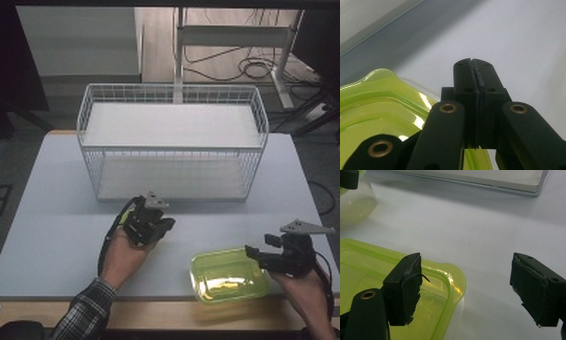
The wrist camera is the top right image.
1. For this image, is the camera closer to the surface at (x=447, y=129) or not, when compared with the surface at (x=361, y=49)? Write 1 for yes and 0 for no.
1
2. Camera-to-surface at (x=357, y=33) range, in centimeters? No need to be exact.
17cm
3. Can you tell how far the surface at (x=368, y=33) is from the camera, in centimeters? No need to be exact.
18cm
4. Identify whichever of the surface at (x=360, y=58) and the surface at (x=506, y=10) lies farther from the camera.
The surface at (x=506, y=10)
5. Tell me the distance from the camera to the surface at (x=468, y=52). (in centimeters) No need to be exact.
19cm
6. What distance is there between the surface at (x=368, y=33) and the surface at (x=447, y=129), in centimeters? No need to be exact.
15cm
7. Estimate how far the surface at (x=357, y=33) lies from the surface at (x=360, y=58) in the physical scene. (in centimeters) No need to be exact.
2cm
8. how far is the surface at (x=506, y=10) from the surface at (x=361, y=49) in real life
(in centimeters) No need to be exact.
15cm
